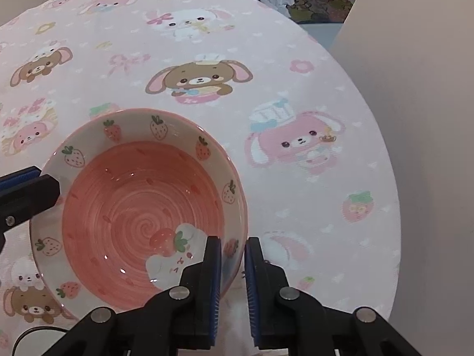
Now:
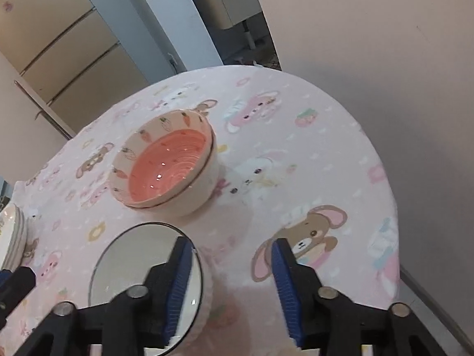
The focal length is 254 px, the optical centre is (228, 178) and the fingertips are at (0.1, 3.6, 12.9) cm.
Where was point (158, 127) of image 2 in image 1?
[142, 126]
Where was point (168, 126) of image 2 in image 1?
[161, 135]
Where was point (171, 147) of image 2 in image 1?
[151, 159]
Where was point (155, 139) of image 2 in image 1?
[128, 140]
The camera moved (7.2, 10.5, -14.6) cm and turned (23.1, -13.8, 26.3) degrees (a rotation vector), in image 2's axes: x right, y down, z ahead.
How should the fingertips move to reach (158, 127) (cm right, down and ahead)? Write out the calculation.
Match in image 1: (142, 126)
Lens distortion: small
Corrected for the turn = (142, 126) rotated by (-23.1, 13.8, -26.3) degrees = (213, 256)
Disparity in y = 256 − 127 = 129 px
Pixels from centre = 256 − 178 = 78 px
Depth = (focal length × move down − pixels from centre × move ahead) ÷ disparity = (254 × 10.5 − 78 × (-14.6)) ÷ 129 = (2667 − (-1138.8)) ÷ 129 = 3805.8 ÷ 129 = 29.5 cm
Right of the camera ≈ -8.4 cm
Down from the camera ≈ -6.2 cm
Offset = (right, down, depth) − fingertips = (-8.4, -6.2, 29.5) − (0.1, 3.6, 12.9) = (-8.5, -9.8, 16.6) cm
Between the fingers? no
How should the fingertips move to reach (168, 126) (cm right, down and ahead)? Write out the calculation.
Match in image 1: (161, 135)
Lens distortion: small
Corrected for the turn = (161, 135) rotated by (-23.1, 13.8, -26.3) degrees = (233, 256)
Disparity in y = 256 − 126 = 130 px
Pixels from centre = 256 − 178 = 78 px
Depth = (focal length × move down − pixels from centre × move ahead) ÷ disparity = (254 × 10.5 − 78 × (-14.6)) ÷ 130 = (2667 − (-1138.8)) ÷ 130 = 3805.8 ÷ 130 = 29.3 cm
Right of the camera ≈ -7.1 cm
Down from the camera ≈ -6.2 cm
Offset = (right, down, depth) − fingertips = (-7.1, -6.2, 29.3) − (0.1, 3.6, 12.9) = (-7.2, -9.8, 16.4) cm
Between the fingers? no
